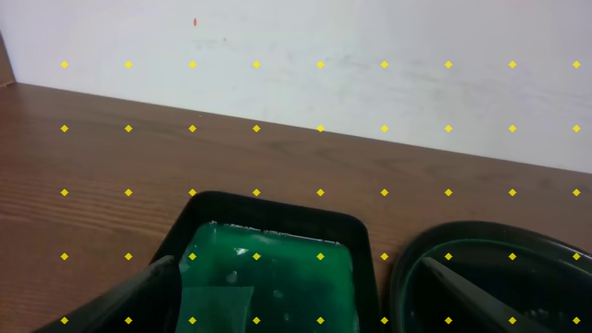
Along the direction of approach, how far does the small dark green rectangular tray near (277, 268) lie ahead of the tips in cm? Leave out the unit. 15.3
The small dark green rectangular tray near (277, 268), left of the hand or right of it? left
